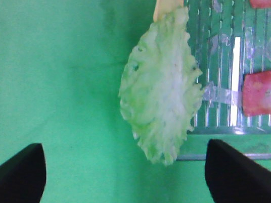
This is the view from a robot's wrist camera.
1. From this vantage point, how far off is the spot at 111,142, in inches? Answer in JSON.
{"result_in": 10.1}
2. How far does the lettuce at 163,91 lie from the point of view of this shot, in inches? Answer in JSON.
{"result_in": 7.4}
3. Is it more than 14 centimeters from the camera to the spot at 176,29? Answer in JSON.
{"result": true}
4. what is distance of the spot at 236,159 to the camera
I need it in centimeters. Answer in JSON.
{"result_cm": 9.9}
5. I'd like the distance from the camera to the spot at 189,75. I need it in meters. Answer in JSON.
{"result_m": 0.234}
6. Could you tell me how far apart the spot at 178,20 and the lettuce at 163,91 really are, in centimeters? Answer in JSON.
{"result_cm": 5.3}
